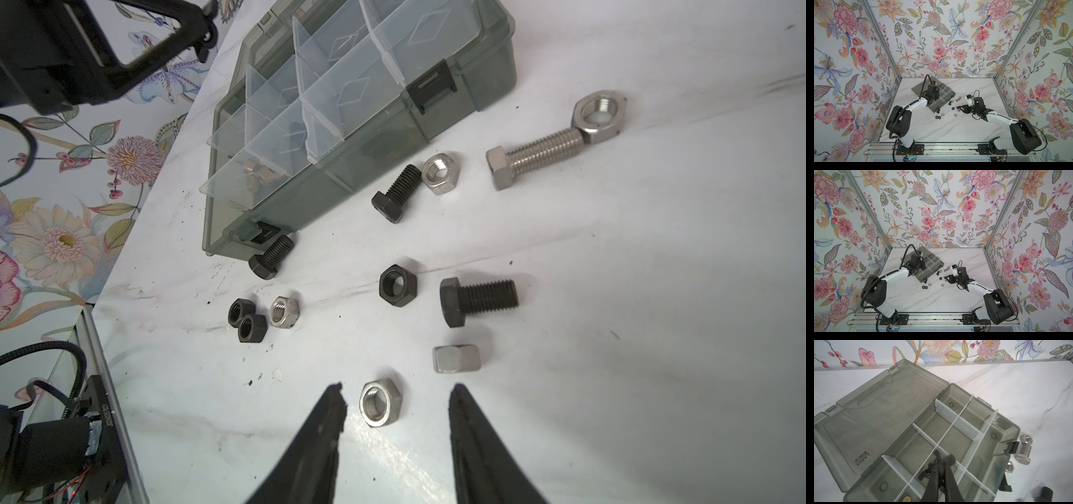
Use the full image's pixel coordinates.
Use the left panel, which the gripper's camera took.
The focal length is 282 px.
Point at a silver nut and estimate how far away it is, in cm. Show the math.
Position in the image: (380, 403)
Endpoints: (359, 409), (401, 395)
Apparent size = √((401 - 359)² + (409 - 395)²) = 44 px
True size ≈ 2.8 cm
Distance from the camera = focal length · true size / apparent size = 282 · 2.8 / 44 = 17.9 cm
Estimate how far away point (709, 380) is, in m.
0.114
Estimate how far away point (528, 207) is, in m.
0.170
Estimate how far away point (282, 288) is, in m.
0.266
